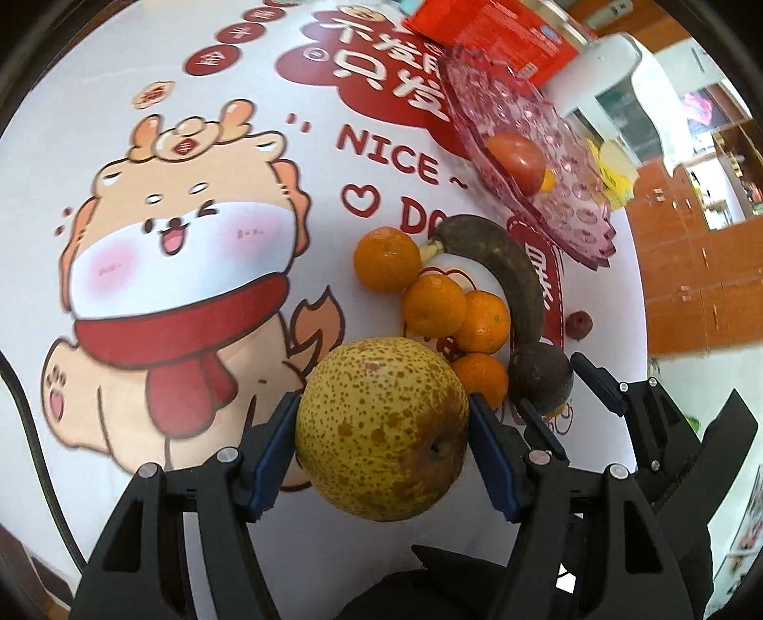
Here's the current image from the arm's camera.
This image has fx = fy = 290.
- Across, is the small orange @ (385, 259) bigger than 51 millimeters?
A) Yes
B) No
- B
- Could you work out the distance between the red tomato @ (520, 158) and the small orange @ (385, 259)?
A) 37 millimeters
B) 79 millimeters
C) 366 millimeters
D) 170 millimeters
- D
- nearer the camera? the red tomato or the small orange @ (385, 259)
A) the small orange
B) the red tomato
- A
